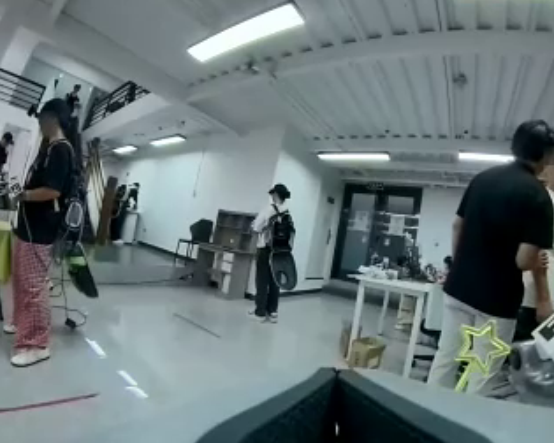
Prompt: Tell me whether point [266, 97] is closer to the camera than point [224, 326].
(A) Yes (B) No
Response: (B) No

Prompt: I'd like the distance from the camera to point [398, 64].
(A) 241 cm (B) 464 cm (C) 892 cm
Response: (A) 241 cm

Prompt: What depth does the camera see point [215, 178] at?
(A) 949 cm (B) 1861 cm (C) 484 cm
Response: (C) 484 cm

Prompt: does point [405, 150] sit further than 180 cm away from the lens
(A) Yes (B) No
Response: (A) Yes

Prompt: Please compute the straight-line distance between point [220, 102] and point [415, 88].
(A) 285 cm (B) 588 cm
Response: (A) 285 cm

Prompt: At what distance from the camera does point [415, 88] appear?
(A) 924 cm (B) 407 cm (C) 613 cm (D) 270 cm
Response: (D) 270 cm

